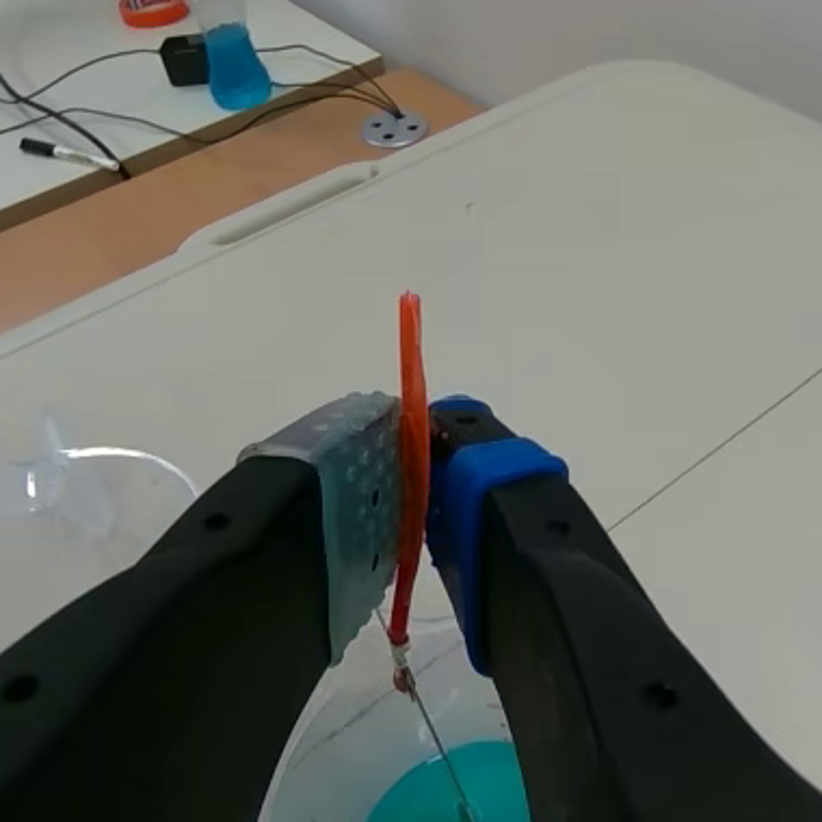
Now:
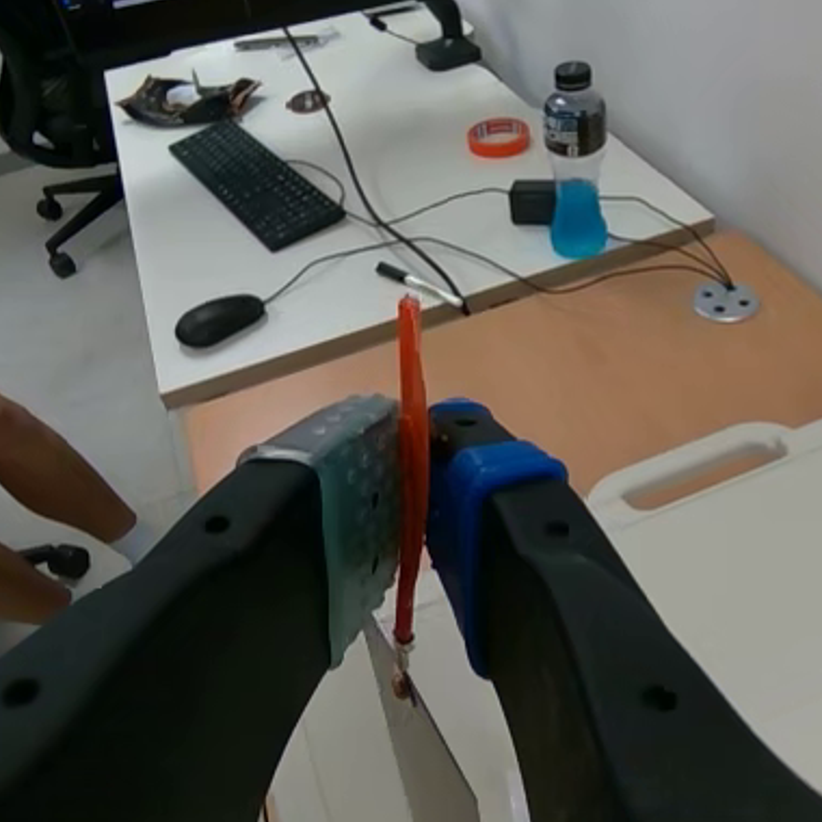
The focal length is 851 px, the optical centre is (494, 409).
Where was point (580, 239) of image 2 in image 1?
[242, 89]
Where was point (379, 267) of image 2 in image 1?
[23, 143]
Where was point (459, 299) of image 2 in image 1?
[116, 163]
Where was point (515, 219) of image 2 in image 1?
[174, 80]
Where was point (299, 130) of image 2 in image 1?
out of view
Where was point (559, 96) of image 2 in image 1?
out of view
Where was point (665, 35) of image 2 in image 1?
out of view
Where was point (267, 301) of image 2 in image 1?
out of view
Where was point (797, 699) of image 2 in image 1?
[377, 378]
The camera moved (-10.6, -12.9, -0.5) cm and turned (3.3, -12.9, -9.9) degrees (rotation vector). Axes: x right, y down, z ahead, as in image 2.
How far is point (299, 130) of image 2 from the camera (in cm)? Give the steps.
Match in image 1: out of view, so can't triangulate
Depth by eye ≈ 133.1 cm
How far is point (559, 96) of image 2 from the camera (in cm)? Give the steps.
Match in image 1: out of view, so can't triangulate
Depth by eye ≈ 89.7 cm
